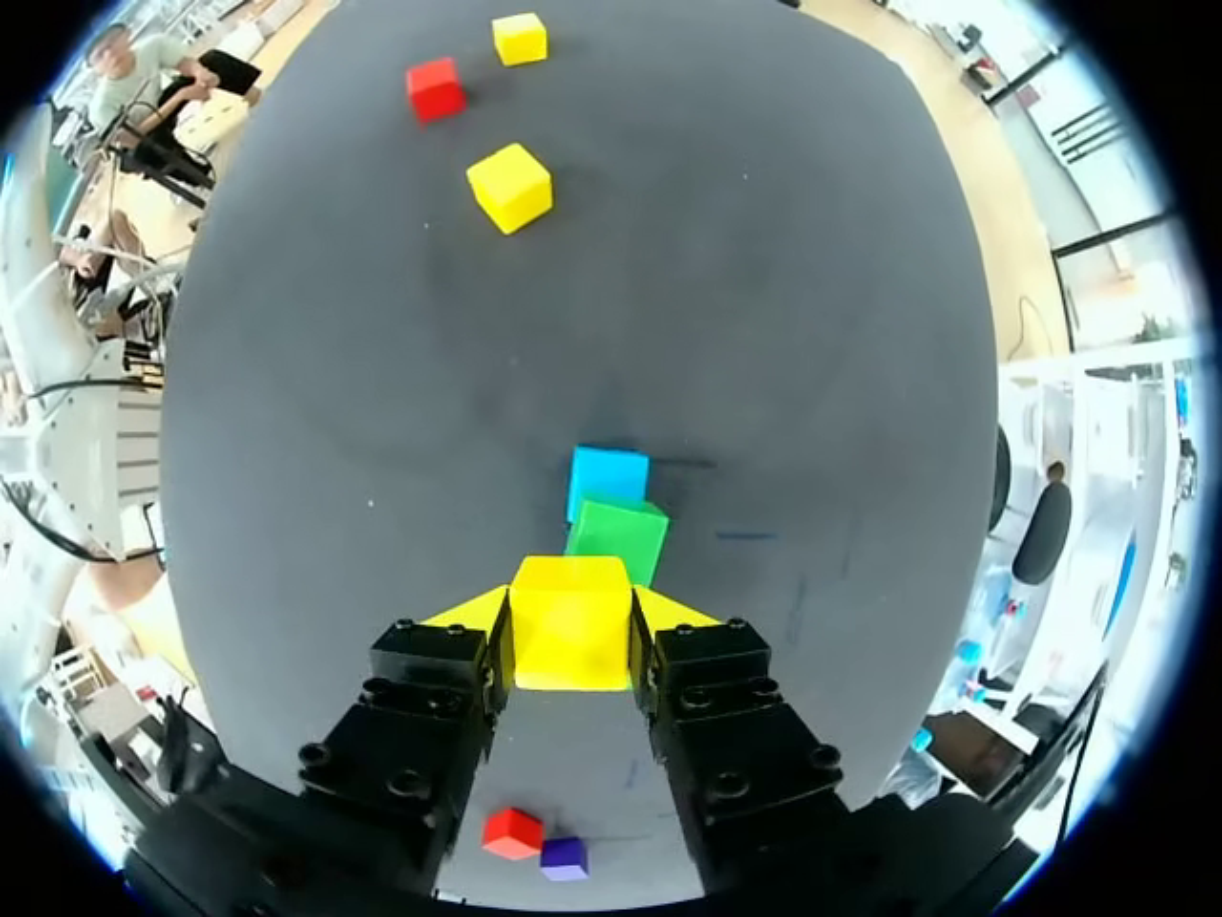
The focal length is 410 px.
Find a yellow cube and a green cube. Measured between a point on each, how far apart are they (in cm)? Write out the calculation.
Yellow cube: pixel (510, 182), depth ≈ 15.6 cm
Green cube: pixel (608, 530), depth ≈ 13.4 cm
Gap in the image plane ≈ 15.6 cm
Depth gap = 15.6 − 13.4 = 2.2 cm
Distance = √(gap in the image plane² + depth gap²) = √(15.6² + 2.2²) = 15.8 cm
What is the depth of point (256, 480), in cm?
18.5
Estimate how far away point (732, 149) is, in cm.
18.9
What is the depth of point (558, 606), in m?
0.091
